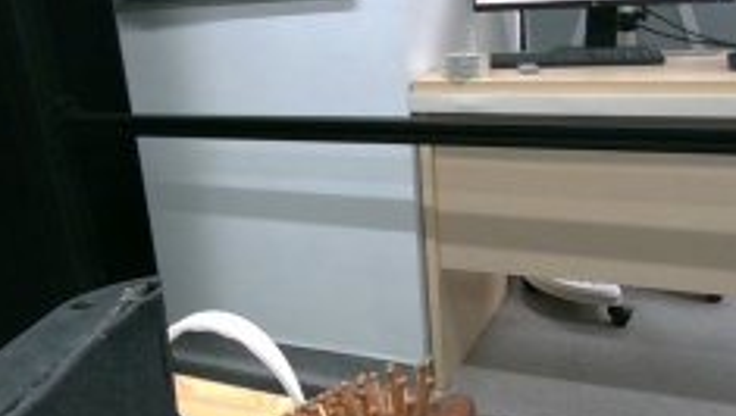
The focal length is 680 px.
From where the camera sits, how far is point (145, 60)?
5.433 ft

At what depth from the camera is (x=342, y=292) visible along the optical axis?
1612 mm

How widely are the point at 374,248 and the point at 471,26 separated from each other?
0.613m

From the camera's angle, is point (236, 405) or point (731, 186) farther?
point (731, 186)

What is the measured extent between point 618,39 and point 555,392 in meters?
0.892

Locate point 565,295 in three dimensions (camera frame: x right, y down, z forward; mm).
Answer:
(569, 252, 1898)

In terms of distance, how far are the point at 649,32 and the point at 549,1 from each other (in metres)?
0.403

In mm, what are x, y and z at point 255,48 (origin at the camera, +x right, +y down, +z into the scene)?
(-237, -341, 1523)

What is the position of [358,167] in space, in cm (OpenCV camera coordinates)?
(-1.5, -8.7, 150.8)

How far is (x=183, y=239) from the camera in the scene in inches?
69.66

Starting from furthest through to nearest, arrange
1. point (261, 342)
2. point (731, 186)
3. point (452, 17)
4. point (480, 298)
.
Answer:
point (480, 298)
point (452, 17)
point (731, 186)
point (261, 342)

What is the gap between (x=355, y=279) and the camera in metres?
1.588

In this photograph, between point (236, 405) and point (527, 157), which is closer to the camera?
point (236, 405)

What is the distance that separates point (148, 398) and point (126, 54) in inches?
67.37

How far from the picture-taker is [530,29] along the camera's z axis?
1966mm

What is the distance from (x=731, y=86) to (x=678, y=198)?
228mm

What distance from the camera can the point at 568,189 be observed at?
1.331 m

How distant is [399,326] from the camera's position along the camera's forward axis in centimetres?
157.7

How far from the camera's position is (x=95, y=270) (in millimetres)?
1564

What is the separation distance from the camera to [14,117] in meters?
1.486

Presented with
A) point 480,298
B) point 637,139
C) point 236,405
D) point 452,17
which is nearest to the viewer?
point 236,405

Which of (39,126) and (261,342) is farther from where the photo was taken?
(39,126)

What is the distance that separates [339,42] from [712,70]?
28.80 inches
